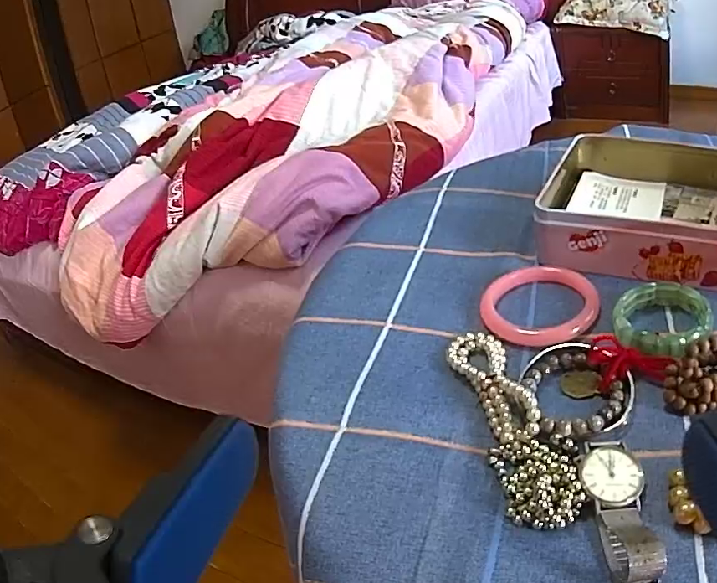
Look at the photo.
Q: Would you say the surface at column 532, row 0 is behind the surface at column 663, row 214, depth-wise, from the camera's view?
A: yes
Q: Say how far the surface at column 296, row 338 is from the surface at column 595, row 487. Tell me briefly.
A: About 0.211m, straight-line.
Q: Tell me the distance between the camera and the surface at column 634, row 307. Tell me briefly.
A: I'd say 0.285m.
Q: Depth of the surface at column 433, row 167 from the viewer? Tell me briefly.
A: It's 0.833m away.
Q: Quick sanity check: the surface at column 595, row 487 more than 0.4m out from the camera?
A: no
